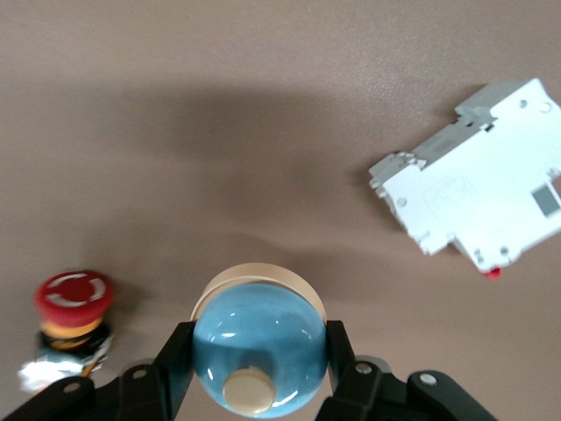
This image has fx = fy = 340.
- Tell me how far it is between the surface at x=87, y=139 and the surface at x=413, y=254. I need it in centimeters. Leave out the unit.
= 20
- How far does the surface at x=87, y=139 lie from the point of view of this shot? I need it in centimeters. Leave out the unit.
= 19
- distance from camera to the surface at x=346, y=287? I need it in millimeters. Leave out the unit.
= 206
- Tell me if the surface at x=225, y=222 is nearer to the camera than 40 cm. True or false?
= true
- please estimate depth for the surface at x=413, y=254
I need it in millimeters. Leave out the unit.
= 197
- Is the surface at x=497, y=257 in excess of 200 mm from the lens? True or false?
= false
